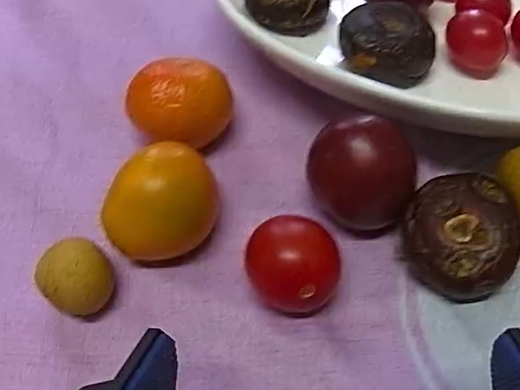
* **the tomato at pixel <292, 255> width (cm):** 3
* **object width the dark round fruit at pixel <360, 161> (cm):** 4
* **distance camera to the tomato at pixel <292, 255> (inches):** 6
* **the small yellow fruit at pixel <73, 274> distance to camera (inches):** 5
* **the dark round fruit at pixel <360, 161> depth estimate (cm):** 16
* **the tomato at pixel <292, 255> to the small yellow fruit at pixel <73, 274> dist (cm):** 7
